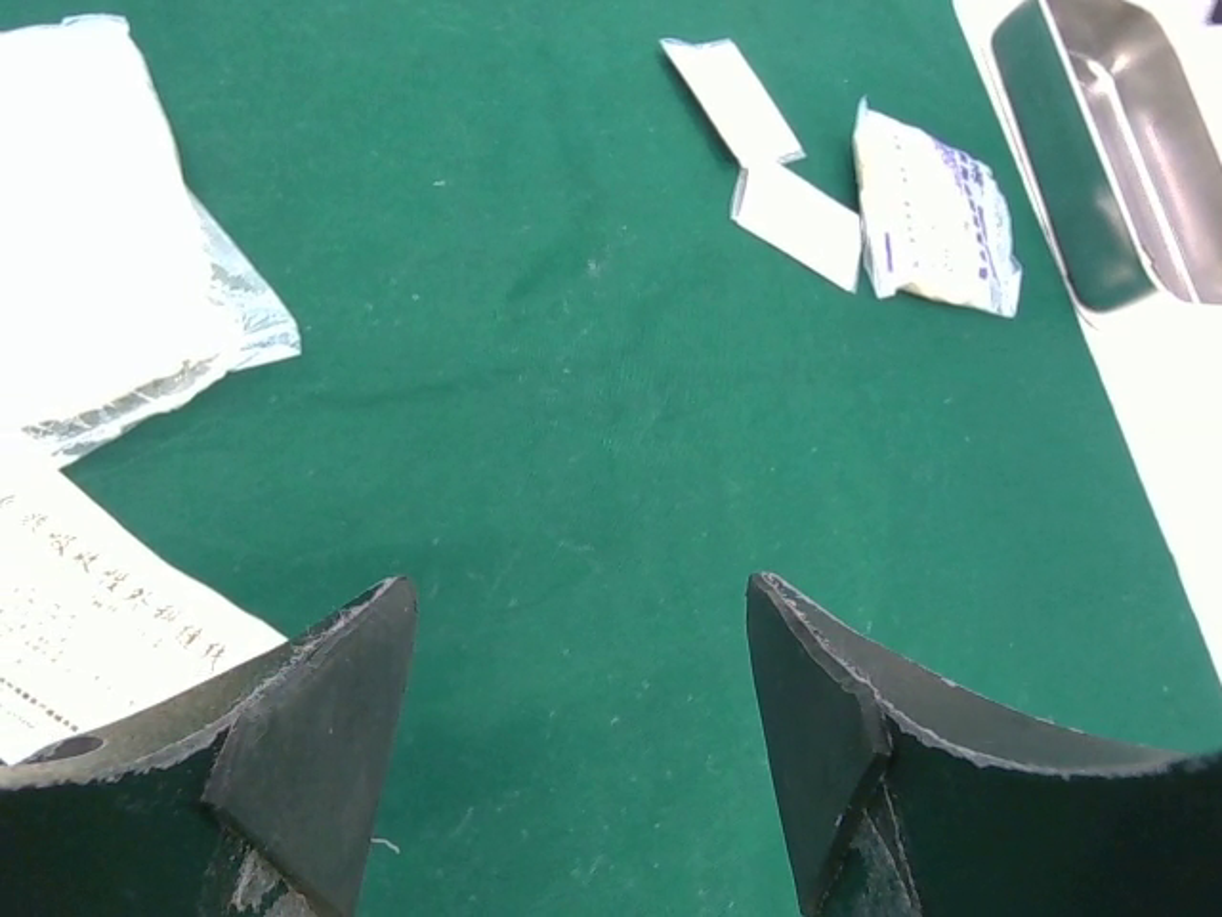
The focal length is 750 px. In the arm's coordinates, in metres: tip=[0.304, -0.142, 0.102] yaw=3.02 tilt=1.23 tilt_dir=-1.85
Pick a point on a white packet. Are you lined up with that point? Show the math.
White packet: pixel (936, 214)
Going straight down, the gripper lands at: (473, 639)
Gap right in the picture ~ 0.205 m
Gap up in the picture ~ 0.207 m
Picture right, in the arm's axes = (cos(yaw), sin(yaw)) = (cos(3.02), sin(3.02)) = (-0.993, 0.121)
Picture up, in the arm's axes = (-sin(yaw), cos(yaw)) = (-0.121, -0.993)
Move = gap right * picture right + gap up * picture up = 0.205 * (-0.993, 0.121) + 0.207 * (-0.121, -0.993) = (-0.229, -0.181) m
Target = tip + move = (0.304, -0.142) + (-0.229, -0.181) = (0.075, -0.323) m
Length of the move = sqrt((-0.229)**2 + (-0.181)**2) = 0.292 m
Lined up (within 0.02 m)? 0.292 >= 0.02, so no
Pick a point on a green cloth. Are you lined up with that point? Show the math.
Green cloth: pixel (569, 405)
Going straight down, the gripper lands at: (473, 639)
Gap right in the picture ~ 0.028 m
Gap up in the picture ~ 0.082 m
Picture right, in the arm's axes = (cos(yaw), sin(yaw)) = (cos(3.02), sin(3.02)) = (-0.993, 0.121)
Picture up, in the arm's axes = (-sin(yaw), cos(yaw)) = (-0.121, -0.993)
Move = gap right * picture right + gap up * picture up = 0.028 * (-0.993, 0.121) + 0.082 * (-0.121, -0.993) = (-0.038, -0.078) m
Target = tip + move = (0.304, -0.142) + (-0.038, -0.078) = (0.266, -0.220) m
Length of the move = sqrt((-0.038)**2 + (-0.078)**2) = 0.087 m
Lined up (within 0.02 m)? 0.087 >= 0.02, so no
